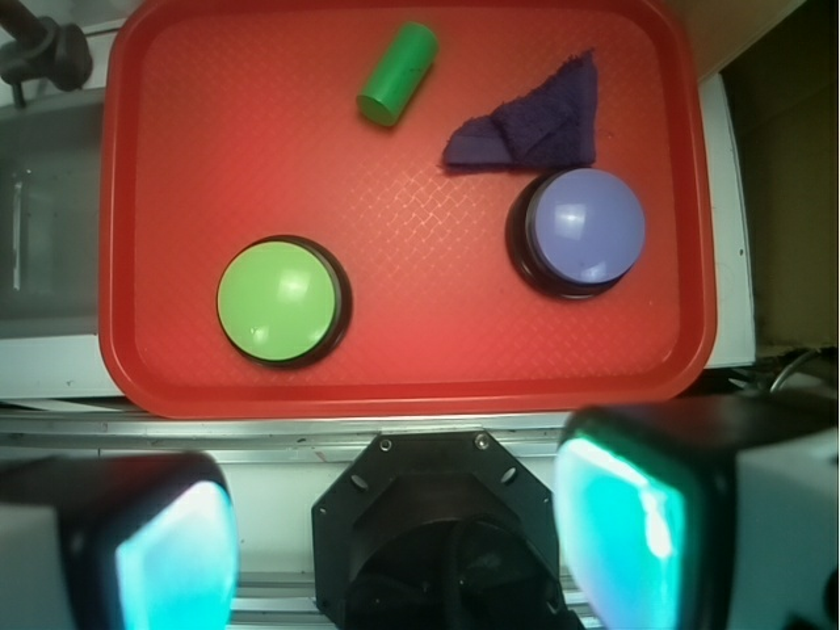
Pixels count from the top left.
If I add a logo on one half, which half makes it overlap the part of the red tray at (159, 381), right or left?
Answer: left
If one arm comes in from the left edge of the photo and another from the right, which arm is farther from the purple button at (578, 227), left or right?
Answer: left
